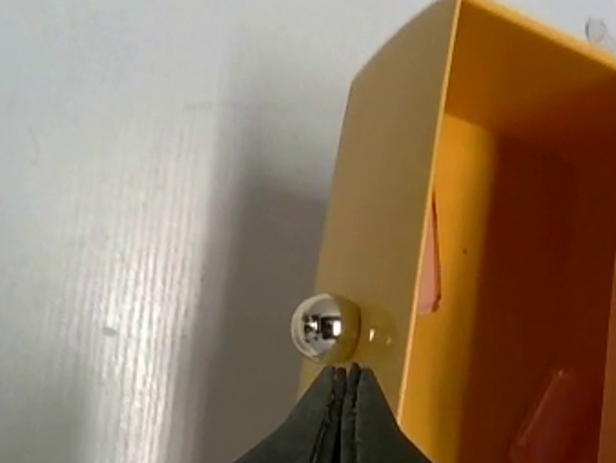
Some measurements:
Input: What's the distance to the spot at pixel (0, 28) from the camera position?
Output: 34.8 cm
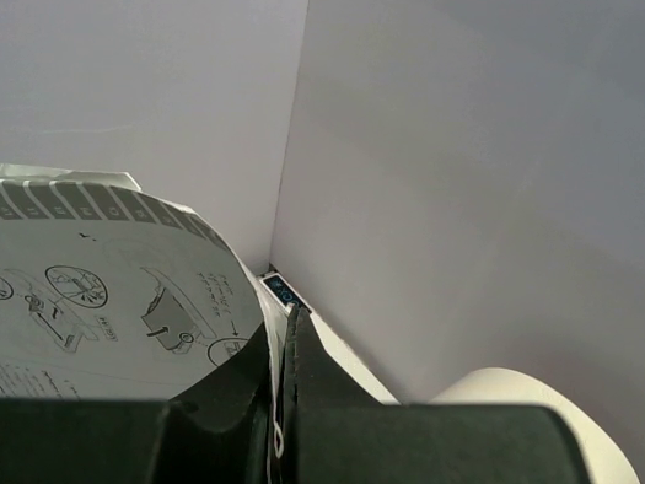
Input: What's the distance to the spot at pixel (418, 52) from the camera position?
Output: 57.2 cm
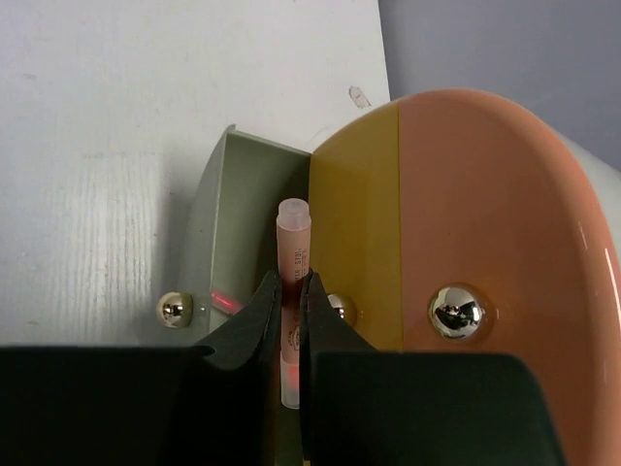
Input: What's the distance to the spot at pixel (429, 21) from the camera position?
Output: 43.6 cm
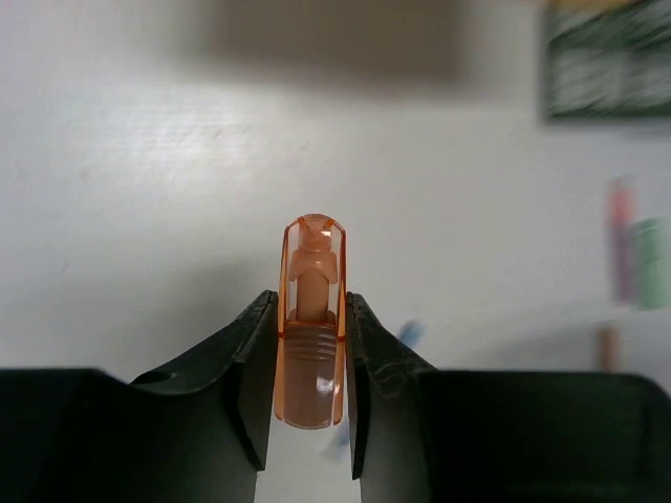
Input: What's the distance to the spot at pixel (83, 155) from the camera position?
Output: 22.9 cm
